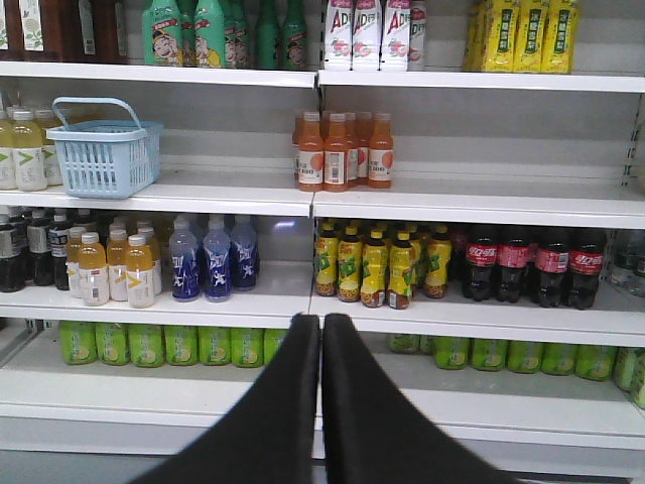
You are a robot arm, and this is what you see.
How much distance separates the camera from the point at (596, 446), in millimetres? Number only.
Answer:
1094
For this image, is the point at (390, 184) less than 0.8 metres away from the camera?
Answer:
no
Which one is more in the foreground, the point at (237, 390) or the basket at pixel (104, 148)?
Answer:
basket at pixel (104, 148)
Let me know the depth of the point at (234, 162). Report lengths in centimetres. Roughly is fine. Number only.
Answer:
149
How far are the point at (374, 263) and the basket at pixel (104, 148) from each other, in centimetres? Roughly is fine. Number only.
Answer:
69
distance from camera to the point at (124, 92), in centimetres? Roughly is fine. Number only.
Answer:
145
